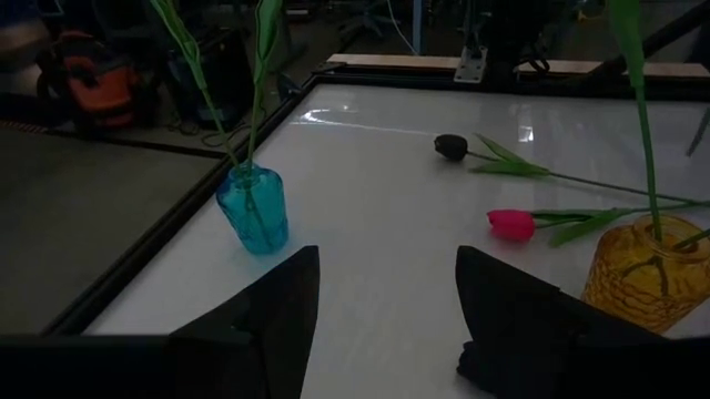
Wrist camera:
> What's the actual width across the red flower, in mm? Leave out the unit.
44
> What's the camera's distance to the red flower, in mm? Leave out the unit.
379
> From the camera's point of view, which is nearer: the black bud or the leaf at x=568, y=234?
leaf
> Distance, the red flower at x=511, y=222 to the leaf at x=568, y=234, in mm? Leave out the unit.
69
